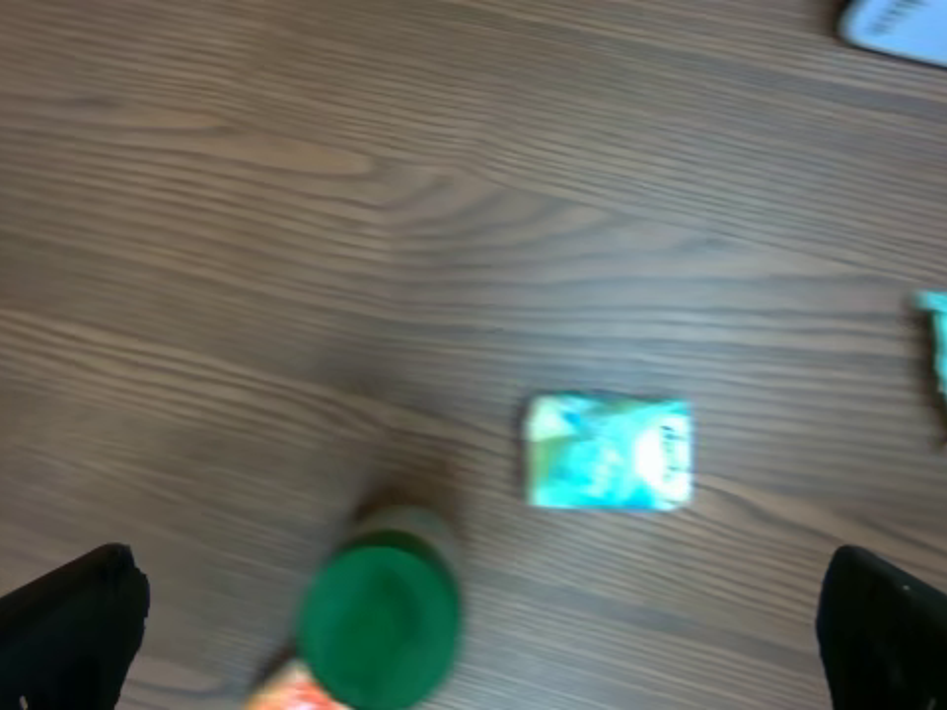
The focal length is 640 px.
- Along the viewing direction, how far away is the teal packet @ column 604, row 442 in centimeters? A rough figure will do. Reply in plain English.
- Its depth is about 30 centimeters.
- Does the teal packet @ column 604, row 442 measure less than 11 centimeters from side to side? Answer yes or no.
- yes
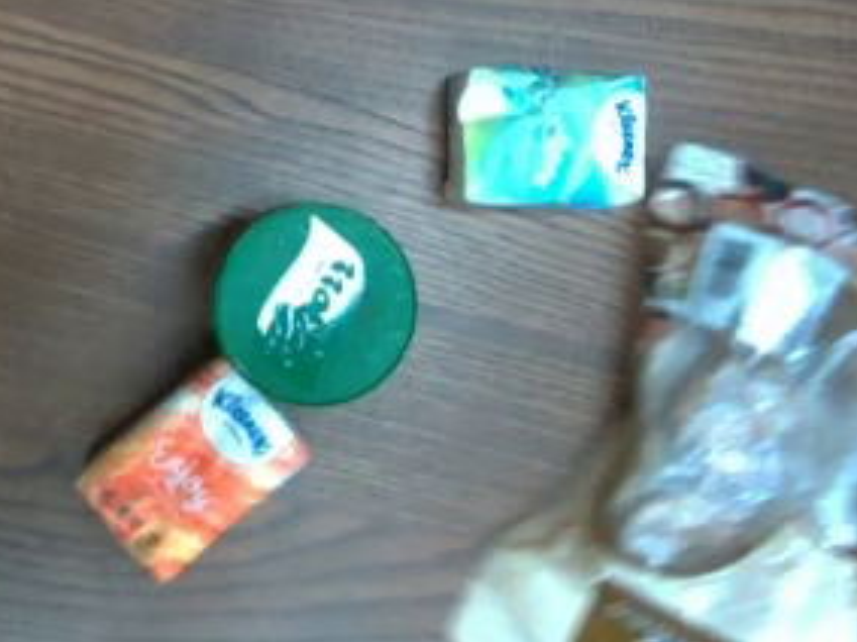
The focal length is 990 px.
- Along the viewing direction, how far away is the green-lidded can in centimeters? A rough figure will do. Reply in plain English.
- Its depth is about 31 centimeters.
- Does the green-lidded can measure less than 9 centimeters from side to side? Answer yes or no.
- yes
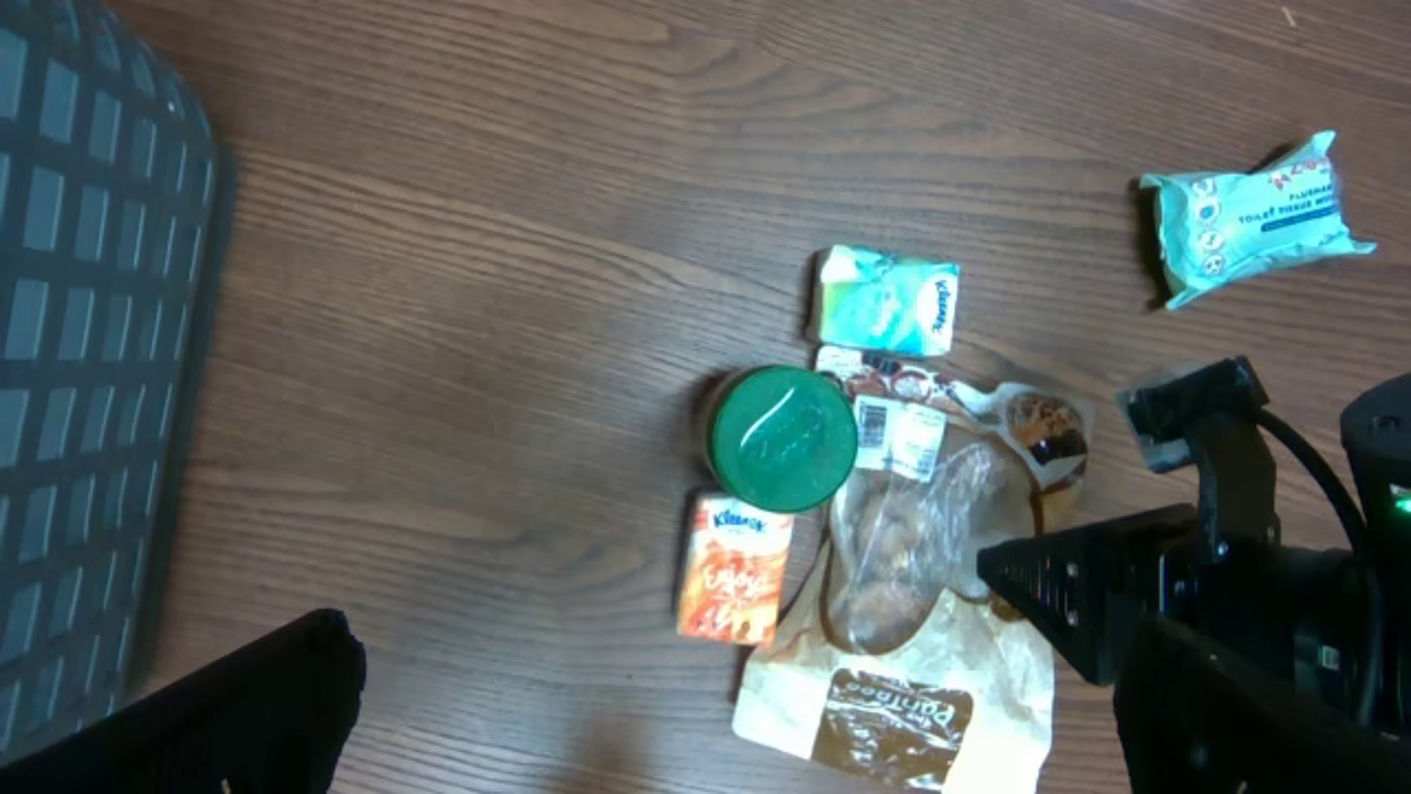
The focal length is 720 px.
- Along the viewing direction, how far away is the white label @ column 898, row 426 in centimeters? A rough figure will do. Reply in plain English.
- Its depth is about 40 centimeters.
